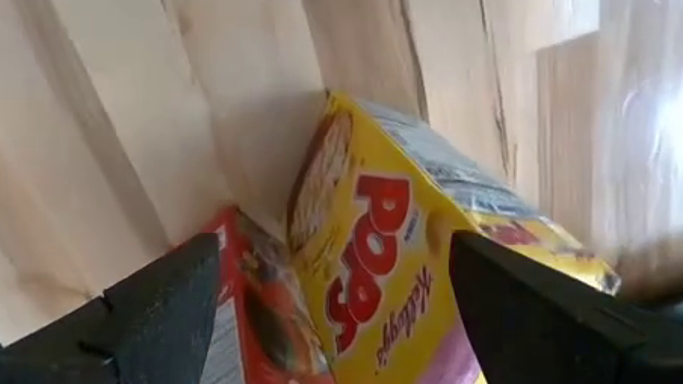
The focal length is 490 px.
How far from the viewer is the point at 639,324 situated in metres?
0.070

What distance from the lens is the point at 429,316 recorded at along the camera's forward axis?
0.124 m

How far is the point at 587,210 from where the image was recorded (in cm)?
28.6

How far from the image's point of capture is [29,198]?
0.619 ft

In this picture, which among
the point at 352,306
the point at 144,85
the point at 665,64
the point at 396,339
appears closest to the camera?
the point at 396,339

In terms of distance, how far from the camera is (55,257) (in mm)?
205

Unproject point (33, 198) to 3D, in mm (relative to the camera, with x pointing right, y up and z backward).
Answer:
(-127, -3, -189)

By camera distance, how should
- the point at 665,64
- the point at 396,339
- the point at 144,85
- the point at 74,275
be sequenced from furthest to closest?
1. the point at 665,64
2. the point at 74,275
3. the point at 144,85
4. the point at 396,339

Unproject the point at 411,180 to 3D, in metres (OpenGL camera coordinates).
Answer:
(0.020, 0.004, -0.146)

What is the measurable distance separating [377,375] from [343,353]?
0.018 metres

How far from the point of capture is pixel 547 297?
0.253 feet

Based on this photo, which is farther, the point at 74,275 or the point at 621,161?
the point at 621,161

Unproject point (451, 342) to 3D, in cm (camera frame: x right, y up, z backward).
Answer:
(2.5, -3.4, -11.7)

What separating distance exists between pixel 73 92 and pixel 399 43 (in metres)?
0.133

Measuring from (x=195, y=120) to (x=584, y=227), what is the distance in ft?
0.738

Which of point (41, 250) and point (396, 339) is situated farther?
point (41, 250)

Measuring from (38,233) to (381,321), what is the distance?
0.152 metres

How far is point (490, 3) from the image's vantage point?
0.210m

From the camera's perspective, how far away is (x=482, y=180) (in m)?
0.153

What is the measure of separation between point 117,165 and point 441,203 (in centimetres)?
13.5

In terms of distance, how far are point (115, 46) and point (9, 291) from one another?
0.123 metres

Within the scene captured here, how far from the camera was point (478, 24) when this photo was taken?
213 mm

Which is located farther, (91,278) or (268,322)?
(91,278)
